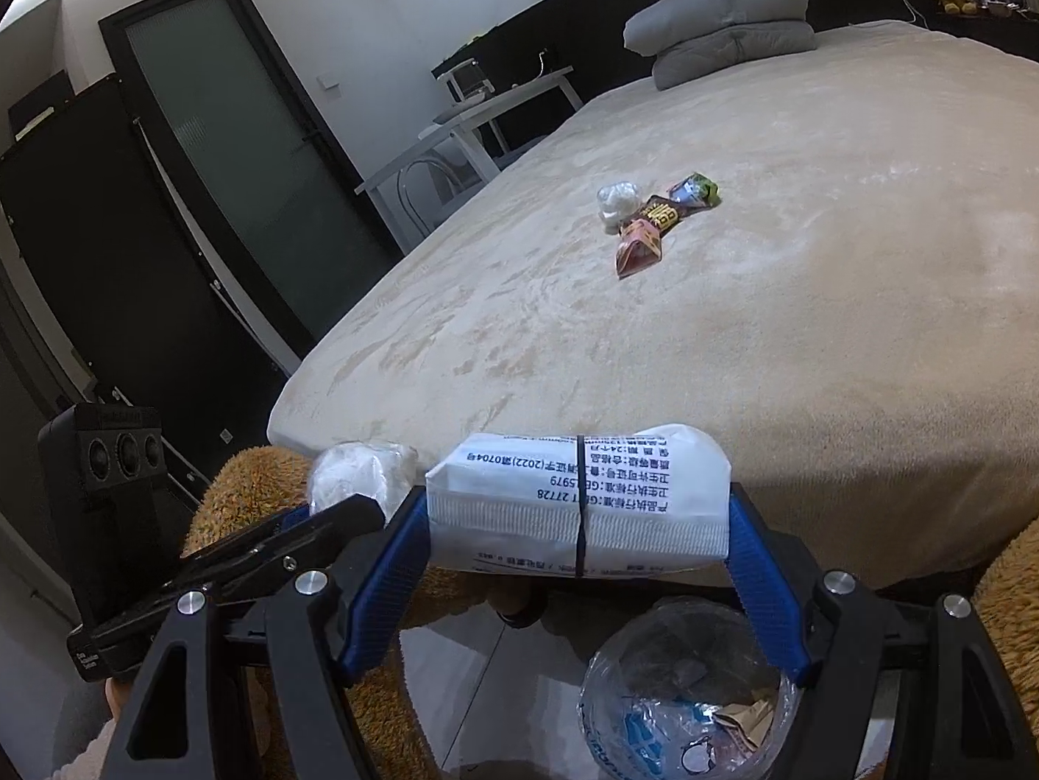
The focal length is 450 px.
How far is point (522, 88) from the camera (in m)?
1.438
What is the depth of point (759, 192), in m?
0.368
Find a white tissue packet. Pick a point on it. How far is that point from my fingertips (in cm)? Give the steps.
Where the fingertips would meet: pixel (575, 503), depth: about 12.9 cm
White tissue packet: pixel (510, 506), depth: about 10.0 cm
Ahead = object depth - fingertip depth = 10.0 - 12.9 = -2.9 cm
Right of the fingertips: about -1.5 cm
Down from the fingertips: about -0.7 cm
Total distance = sqrt(ahead^2 + right^2 + down^2) = sqrt((-2.9)^2 + (-1.5)^2 + (-0.7)^2) = 3.3 cm
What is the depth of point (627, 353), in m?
0.308
